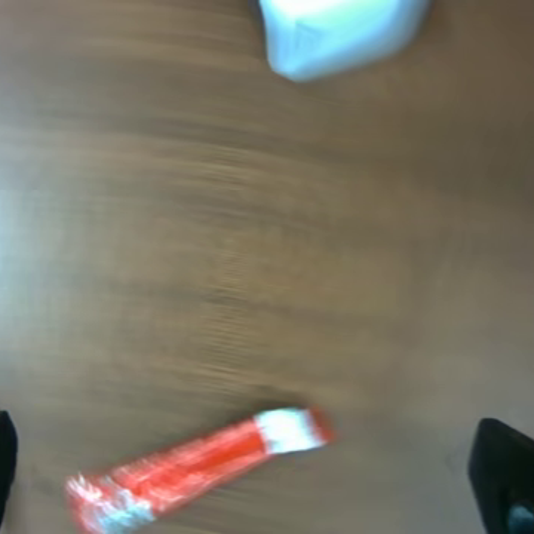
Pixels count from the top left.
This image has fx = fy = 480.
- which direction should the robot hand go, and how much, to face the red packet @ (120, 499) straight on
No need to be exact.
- Move 7 centimetres to the left and 17 centimetres down to align with the red packet @ (120, 499).
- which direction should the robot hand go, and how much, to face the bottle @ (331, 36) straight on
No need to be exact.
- Move 5 centimetres to the right and 8 centimetres up to align with the bottle @ (331, 36).
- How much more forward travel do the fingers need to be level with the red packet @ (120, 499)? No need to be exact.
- It's 13 centimetres.
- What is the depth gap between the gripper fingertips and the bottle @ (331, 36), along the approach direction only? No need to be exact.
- Roughly 25 centimetres.
